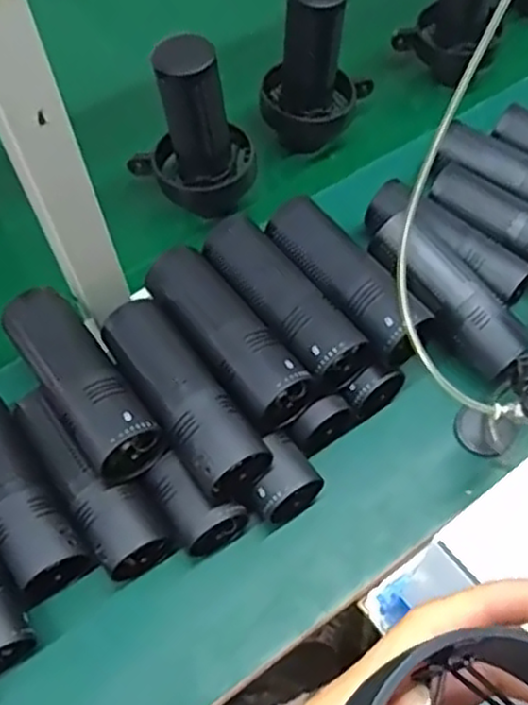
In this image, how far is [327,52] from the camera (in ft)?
2.307

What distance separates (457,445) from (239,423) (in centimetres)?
21.6

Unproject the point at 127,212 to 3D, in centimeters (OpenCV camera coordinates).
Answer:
(-14.5, -14.7, 78.5)

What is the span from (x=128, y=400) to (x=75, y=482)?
0.075m

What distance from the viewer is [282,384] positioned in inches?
19.93

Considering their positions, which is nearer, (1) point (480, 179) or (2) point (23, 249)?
(1) point (480, 179)

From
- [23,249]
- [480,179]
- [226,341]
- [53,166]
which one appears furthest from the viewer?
[23,249]

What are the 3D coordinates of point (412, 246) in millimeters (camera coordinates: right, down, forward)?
(127, -90, 605)

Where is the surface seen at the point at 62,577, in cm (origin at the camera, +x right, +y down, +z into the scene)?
(-15.0, 16.8, 52.2)

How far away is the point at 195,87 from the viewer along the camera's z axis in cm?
65.6

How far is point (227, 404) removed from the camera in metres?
0.503

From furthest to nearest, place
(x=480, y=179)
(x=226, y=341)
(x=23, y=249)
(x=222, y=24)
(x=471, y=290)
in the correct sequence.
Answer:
(x=222, y=24)
(x=23, y=249)
(x=480, y=179)
(x=471, y=290)
(x=226, y=341)

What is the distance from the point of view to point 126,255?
2.621ft

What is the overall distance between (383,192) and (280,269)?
164mm

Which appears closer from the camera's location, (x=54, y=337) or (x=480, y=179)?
(x=54, y=337)

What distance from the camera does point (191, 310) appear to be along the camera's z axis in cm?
55.3

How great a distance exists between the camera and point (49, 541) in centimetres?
50.7

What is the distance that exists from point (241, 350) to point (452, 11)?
50.4 cm

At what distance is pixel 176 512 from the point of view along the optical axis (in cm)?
52.0

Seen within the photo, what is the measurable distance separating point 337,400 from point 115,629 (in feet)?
0.806

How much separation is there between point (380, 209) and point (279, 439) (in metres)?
0.260

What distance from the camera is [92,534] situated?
1.678 feet

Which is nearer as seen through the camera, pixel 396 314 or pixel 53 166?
pixel 53 166
